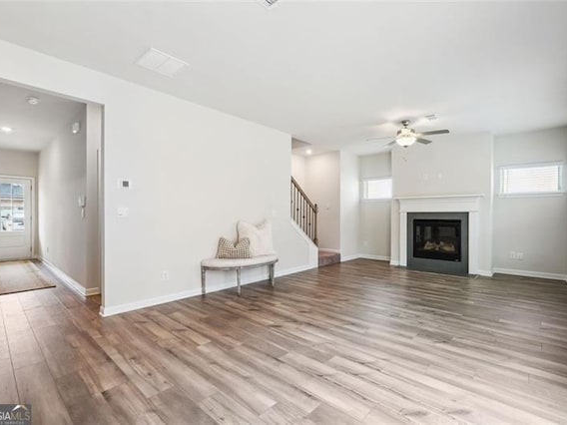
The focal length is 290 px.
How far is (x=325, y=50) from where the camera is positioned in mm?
2967

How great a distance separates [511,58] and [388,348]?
3238mm

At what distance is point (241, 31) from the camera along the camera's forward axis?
268cm

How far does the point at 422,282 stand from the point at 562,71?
352 centimetres

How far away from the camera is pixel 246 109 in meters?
4.71

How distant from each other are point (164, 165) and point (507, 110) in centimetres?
533

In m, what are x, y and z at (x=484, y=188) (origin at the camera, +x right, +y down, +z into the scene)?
(4.08, -0.50, 5.86)

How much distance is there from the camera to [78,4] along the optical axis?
7.78ft

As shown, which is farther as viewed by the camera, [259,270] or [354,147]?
[354,147]

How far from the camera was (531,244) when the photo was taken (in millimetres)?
5700

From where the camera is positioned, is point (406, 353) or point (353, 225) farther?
point (353, 225)

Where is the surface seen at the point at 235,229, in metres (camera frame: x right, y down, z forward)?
(-0.84, 0.30, 5.09)

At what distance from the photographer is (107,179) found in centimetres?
359

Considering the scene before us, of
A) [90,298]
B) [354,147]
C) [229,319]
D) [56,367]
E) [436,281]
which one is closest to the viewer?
[56,367]

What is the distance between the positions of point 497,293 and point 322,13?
4.65m

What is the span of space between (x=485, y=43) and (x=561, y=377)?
2929mm

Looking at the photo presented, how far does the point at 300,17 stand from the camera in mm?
2474

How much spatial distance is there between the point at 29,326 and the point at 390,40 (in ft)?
15.7

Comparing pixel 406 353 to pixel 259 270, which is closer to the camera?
pixel 406 353

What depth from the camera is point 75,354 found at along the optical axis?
258cm

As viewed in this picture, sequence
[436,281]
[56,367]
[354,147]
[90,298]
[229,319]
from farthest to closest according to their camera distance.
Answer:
1. [354,147]
2. [436,281]
3. [90,298]
4. [229,319]
5. [56,367]

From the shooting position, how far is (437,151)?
6375 mm

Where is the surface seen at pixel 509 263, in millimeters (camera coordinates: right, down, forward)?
(4679, 1061, 5966)
